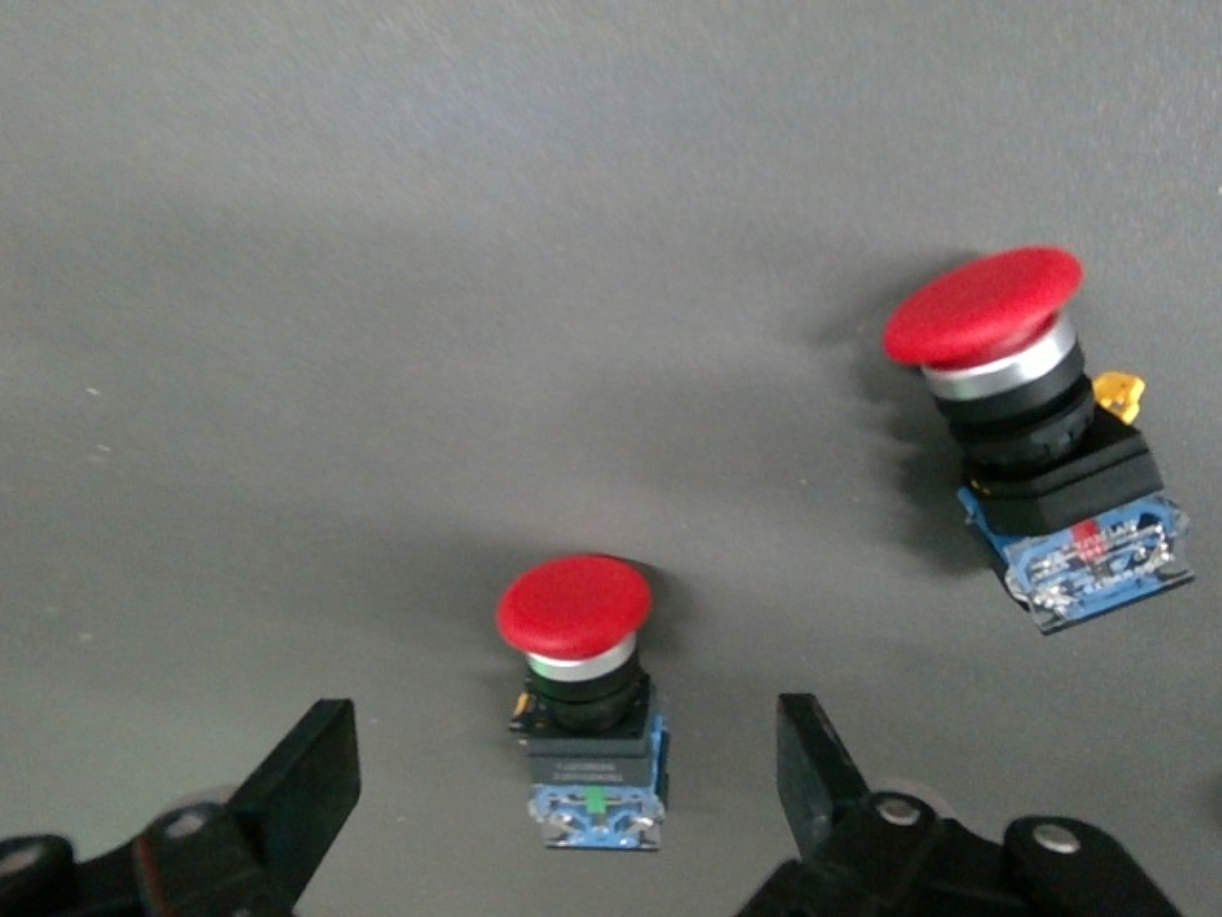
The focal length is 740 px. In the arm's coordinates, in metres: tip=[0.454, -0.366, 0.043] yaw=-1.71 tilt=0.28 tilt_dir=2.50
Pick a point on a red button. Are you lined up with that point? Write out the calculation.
Red button: pixel (579, 690)
Spot straight below the gripper: (587, 685)
Offset right in the picture ≈ -0.003 m
Offset up in the picture ≈ -0.001 m
Picture right, in the arm's axes = (cos(yaw), sin(yaw)) = (cos(-1.71), sin(-1.71)) = (-0.139, -0.990)
Picture up, in the arm's axes = (-sin(yaw), cos(yaw)) = (0.990, -0.139)
Move = offset right * picture right + offset up * picture up = -0.003 * (-0.139, -0.990) + (-0.001) * (0.990, -0.139) = (-0.001, 0.003) m
Target = tip + move = (0.454, -0.366) + (-0.001, 0.003) = (0.453, -0.363) m
Length of the move = sqrt((-0.001)^2 + 0.003^2) = 0.003 m
Lined up (within 0.02 m)? 0.003 < 0.02, so yes
